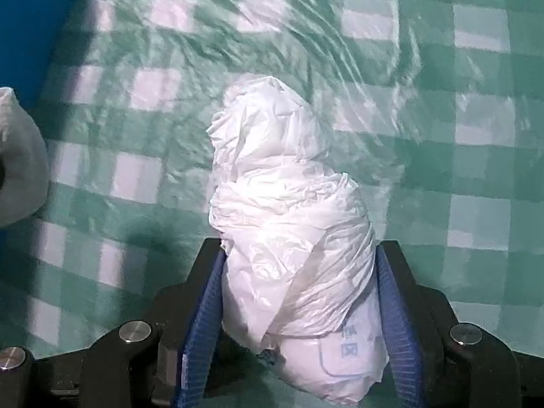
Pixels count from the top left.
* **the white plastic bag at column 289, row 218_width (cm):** 3.8
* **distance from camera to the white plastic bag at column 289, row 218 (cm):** 10.1
